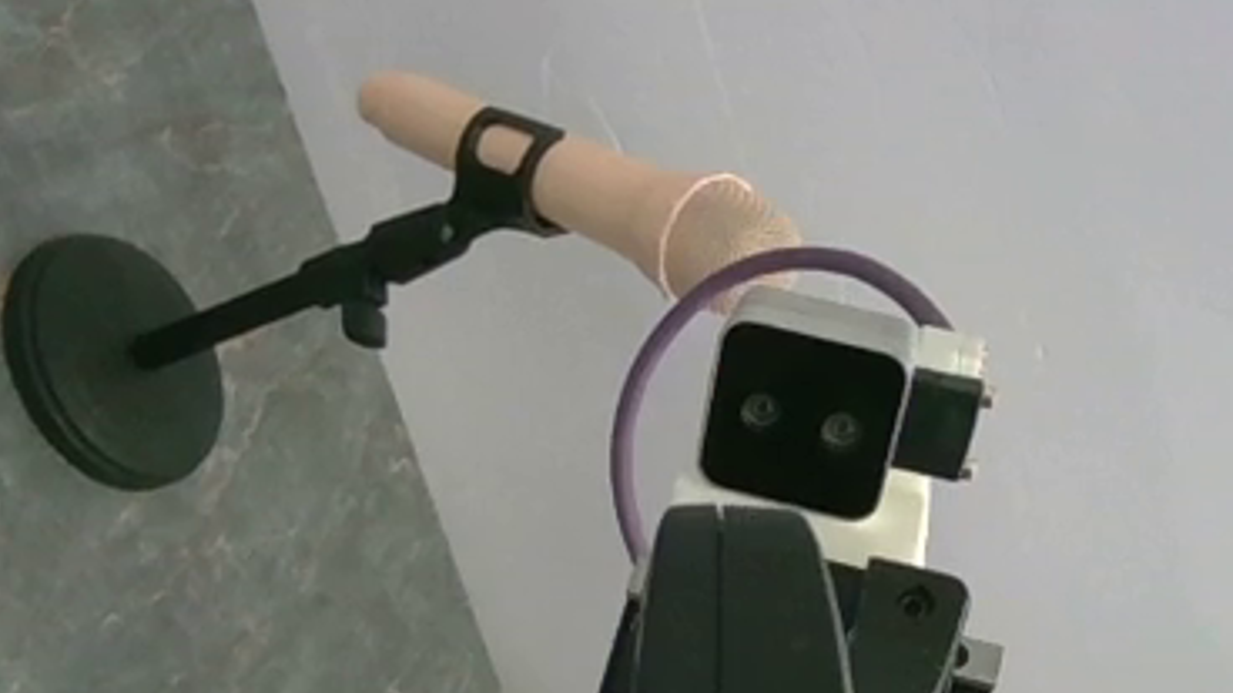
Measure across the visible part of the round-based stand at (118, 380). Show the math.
Real size ≈ 11.2 cm
Edges: (59, 239), (162, 483)
Size in pixels = sqrt((162 - 59)^2 + (483 - 239)^2) = 265 px
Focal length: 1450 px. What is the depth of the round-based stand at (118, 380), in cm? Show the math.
Depth = focal length * real size / size in pixels = 1450 * 11.2 / 265 = 61.3 cm
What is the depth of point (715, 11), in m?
0.800
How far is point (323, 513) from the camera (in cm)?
77.3
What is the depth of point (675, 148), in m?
0.826
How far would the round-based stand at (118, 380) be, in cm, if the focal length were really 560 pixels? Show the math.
Depth = focal length * real size / size in pixels = 560 * 11.2 / 265 = 23.7 cm
